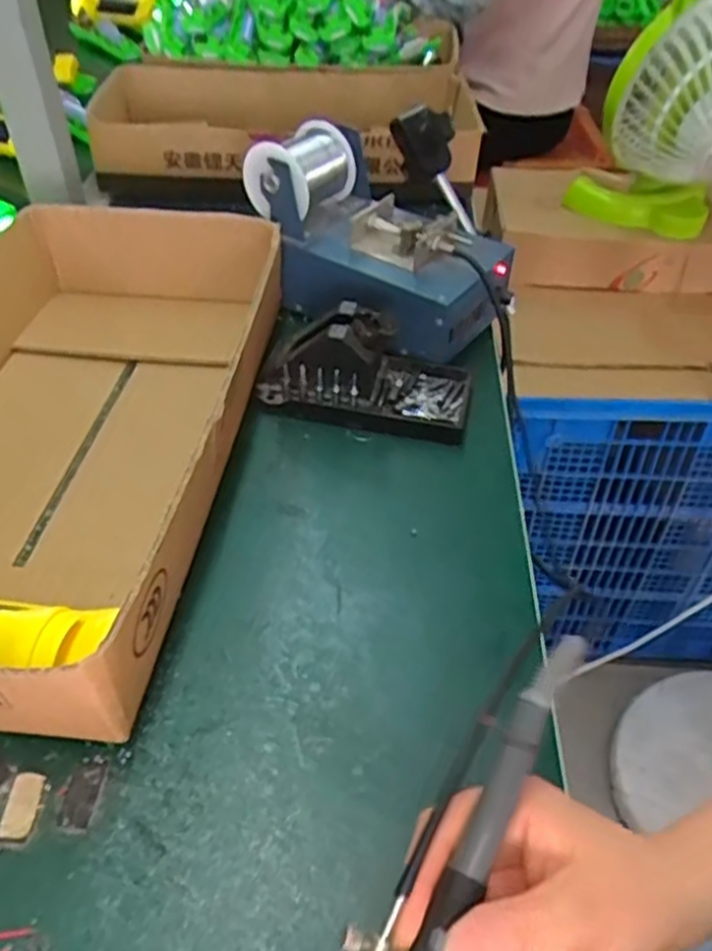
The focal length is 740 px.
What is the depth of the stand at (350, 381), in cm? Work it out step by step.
Edge pixels: (265, 363), (470, 405)
True size ≈ 15.7 cm
Apparent size = √((470 − 265)² + (405 − 363)²) = 209 px
Depth = focal length × true size / apparent size = 740 × 15.7 / 209 = 55.6 cm
